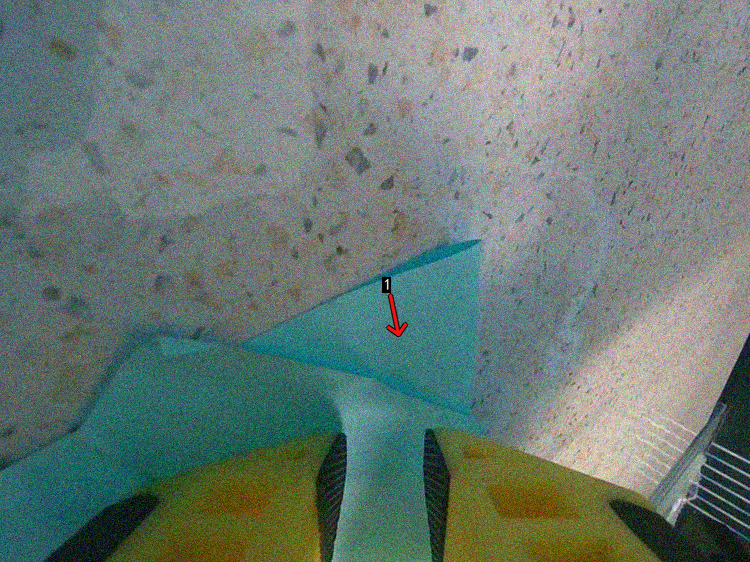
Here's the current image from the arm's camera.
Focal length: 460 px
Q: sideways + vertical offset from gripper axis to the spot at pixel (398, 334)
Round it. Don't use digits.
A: right by zero centimetres; up by two centimetres
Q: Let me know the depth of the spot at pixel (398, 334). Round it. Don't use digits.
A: nine centimetres
